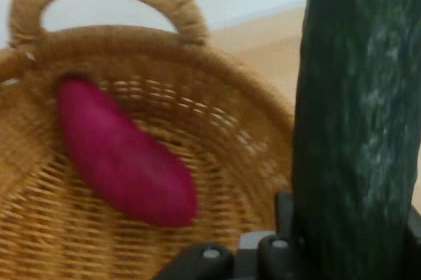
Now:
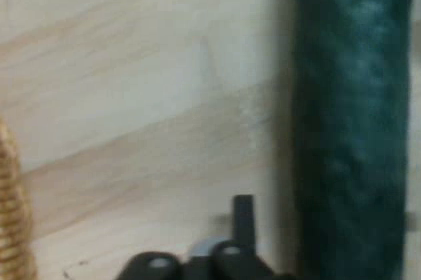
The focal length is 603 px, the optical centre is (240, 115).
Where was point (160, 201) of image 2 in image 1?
hidden
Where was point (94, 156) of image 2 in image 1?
hidden
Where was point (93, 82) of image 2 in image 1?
hidden
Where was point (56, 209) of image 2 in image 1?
hidden
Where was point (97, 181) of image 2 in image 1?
hidden
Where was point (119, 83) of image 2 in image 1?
hidden
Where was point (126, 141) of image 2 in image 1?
hidden
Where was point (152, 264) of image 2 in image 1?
on the gripper
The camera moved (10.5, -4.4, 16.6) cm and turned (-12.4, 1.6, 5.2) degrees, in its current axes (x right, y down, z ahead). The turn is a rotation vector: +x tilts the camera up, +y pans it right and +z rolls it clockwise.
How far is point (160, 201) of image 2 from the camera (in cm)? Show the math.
In image 1: hidden, so can't triangulate
Estimated depth ≈ 22.0 cm
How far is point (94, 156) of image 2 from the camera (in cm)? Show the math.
In image 1: hidden, so can't triangulate
Estimated depth ≈ 22.1 cm
